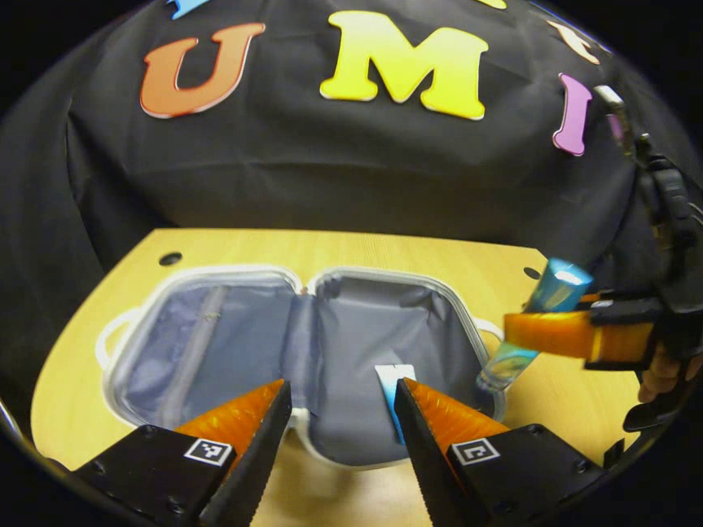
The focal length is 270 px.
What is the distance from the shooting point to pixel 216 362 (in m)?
0.24

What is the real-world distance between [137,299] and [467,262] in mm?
678

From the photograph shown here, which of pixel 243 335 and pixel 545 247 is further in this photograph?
pixel 545 247

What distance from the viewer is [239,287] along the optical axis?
34.1cm

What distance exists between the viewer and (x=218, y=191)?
486 millimetres

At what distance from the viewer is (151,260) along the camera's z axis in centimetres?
42.5

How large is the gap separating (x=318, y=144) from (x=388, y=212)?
0.23m

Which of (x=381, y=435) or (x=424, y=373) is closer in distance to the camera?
(x=381, y=435)

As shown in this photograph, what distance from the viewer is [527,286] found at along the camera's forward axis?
49.3 centimetres

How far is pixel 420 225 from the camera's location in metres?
0.59

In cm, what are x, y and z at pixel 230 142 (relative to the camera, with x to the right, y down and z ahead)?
(-24.0, -27.7, 42.4)

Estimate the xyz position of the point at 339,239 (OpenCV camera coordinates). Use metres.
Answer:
(-0.027, -0.060, 0.569)

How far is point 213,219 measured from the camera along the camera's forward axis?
0.53 m

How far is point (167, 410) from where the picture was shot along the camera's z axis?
16.7 centimetres

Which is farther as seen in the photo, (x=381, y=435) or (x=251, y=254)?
(x=251, y=254)

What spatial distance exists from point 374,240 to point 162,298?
1.467 feet

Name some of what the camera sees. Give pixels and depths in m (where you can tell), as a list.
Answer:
- blue-and-white tube (395, 391)
- open suitcase (219, 345): 0.257 m

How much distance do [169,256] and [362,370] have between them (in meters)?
0.46
